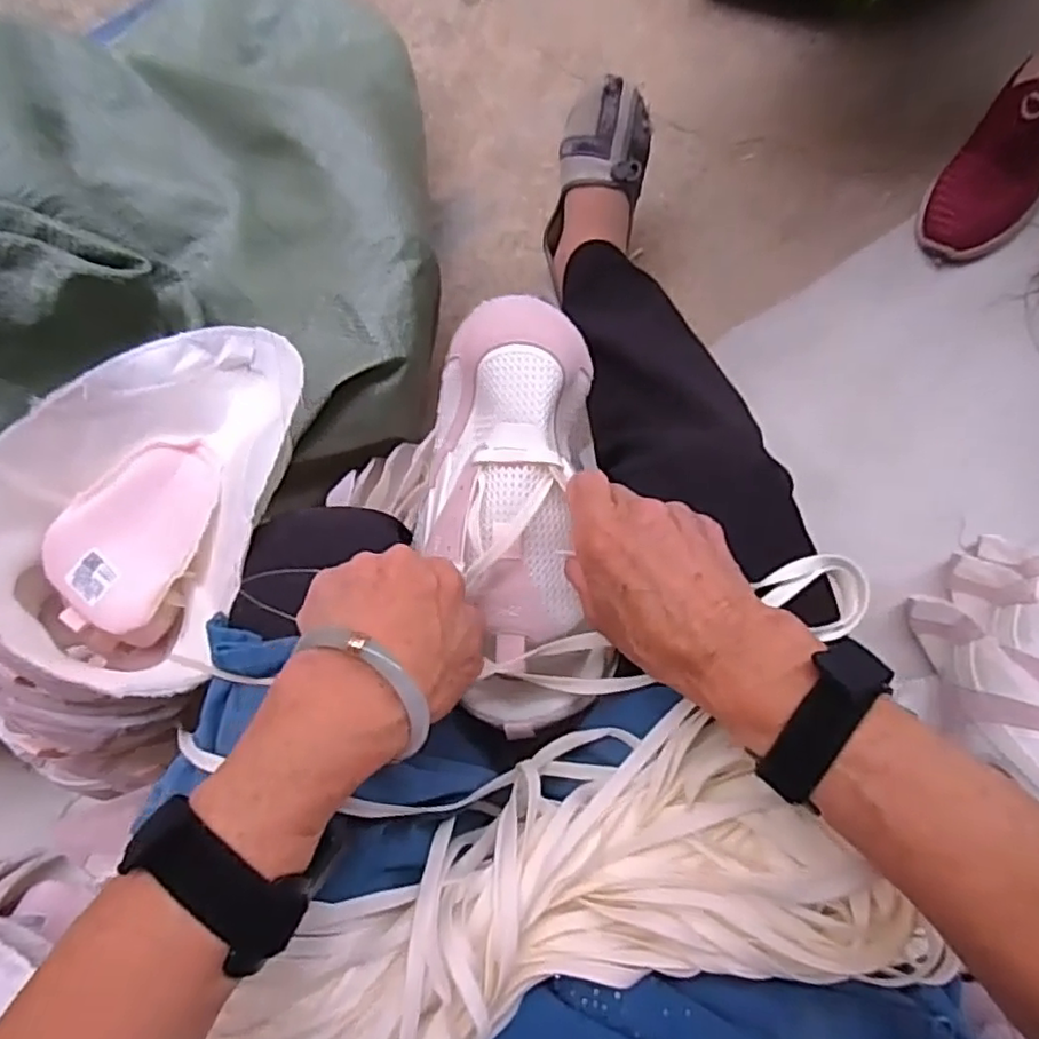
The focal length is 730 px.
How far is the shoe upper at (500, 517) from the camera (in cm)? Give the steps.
Edges: (495, 297), (525, 737)
True span ~ 24.7 cm
Apparent span = sqrt((525 - 495)**2 + (737 - 297)**2) = 441 px
Distance = focal length * true span / apparent span = 730 * 24.7 / 441 = 40.9 cm
